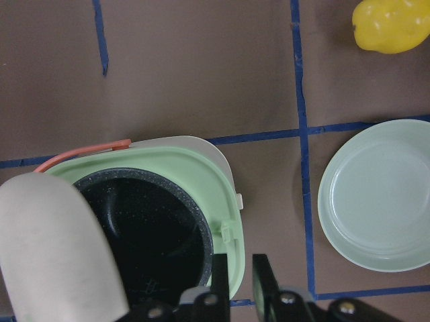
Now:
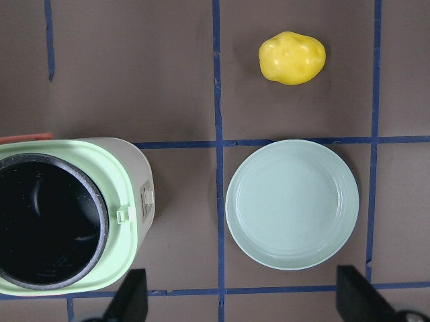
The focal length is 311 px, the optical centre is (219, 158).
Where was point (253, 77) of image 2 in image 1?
[341, 48]
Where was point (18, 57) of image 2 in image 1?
[66, 52]
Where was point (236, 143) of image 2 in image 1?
[324, 130]
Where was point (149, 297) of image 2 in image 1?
[231, 307]
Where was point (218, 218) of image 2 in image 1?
[305, 217]
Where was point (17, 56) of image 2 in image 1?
[65, 50]
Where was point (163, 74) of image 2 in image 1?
[233, 56]
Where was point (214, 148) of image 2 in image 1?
[297, 137]
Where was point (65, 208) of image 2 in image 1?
[140, 221]
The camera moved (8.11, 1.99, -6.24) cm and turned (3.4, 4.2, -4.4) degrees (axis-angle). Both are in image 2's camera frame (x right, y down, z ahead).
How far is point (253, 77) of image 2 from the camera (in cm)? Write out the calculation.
Match in image 1: (341, 48)
Lens distortion: small
Corrected for the turn = (341, 48) rotated by (-3.4, -4.2, 4.4) degrees = (320, 79)
Disparity in x = 320 - 253 = 67 px
Pixels from centre = 320 - 219 = 101 px
Depth = (focal length × move right - pixels from centre × move ahead) / disparity = (311 × 8.11 - 101 × (-6.24)) / 67 = (2522.21 - (-630.24)) / 67 = 3152.45 / 67 = 47.1 cm
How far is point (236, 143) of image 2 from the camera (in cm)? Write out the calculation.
Match in image 1: (324, 130)
Lens distortion: small
Corrected for the turn = (324, 130) rotated by (-3.4, -4.2, 4.4) degrees = (300, 156)
Disparity in x = 300 - 236 = 64 px
Pixels from centre = 300 - 219 = 81 px
Depth = (focal length × move right - pixels from centre × move ahead) / disparity = (311 × 8.11 - 81 × (-6.24)) / 64 = (2522.21 - (-505.44)) / 64 = 3027.65 / 64 = 47.3 cm
